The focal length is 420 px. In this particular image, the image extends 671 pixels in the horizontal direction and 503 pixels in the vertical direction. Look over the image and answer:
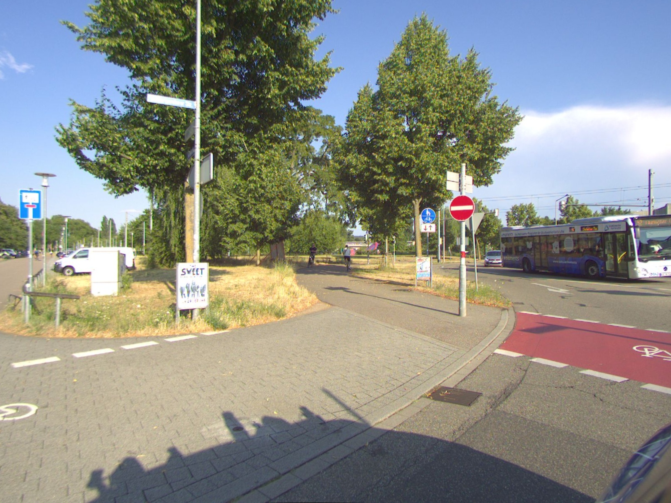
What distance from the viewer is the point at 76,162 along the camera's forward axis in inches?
412

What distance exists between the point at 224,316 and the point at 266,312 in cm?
108

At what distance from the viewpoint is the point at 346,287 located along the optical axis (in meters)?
16.3

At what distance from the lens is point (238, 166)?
12.5 m

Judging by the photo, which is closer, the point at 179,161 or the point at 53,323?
the point at 53,323

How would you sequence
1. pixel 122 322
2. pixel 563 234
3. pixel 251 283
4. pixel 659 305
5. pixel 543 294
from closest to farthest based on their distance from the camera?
1. pixel 122 322
2. pixel 659 305
3. pixel 543 294
4. pixel 251 283
5. pixel 563 234

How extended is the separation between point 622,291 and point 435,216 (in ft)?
22.4

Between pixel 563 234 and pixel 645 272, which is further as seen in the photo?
pixel 563 234

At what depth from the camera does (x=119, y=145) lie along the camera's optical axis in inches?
402

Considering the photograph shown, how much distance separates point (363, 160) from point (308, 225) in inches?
992

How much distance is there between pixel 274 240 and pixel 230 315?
2092cm

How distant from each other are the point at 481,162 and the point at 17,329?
16935 mm

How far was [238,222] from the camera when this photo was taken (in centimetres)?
2796

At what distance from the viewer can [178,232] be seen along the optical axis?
33249 mm

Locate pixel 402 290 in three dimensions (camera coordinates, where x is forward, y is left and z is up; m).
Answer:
(15.46, -2.45, -1.39)

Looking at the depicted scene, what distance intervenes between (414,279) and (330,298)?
309 inches

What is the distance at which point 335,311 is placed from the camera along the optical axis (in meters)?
9.97

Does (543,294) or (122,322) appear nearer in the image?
(122,322)

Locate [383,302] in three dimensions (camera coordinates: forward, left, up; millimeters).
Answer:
(11850, -1347, -1386)

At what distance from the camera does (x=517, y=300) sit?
13.0 meters

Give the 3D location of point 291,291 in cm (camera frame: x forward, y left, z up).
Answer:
(1330, 143, -123)

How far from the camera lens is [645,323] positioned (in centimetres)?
894

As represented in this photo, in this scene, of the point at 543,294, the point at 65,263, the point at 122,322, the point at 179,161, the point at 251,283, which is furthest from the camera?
the point at 65,263
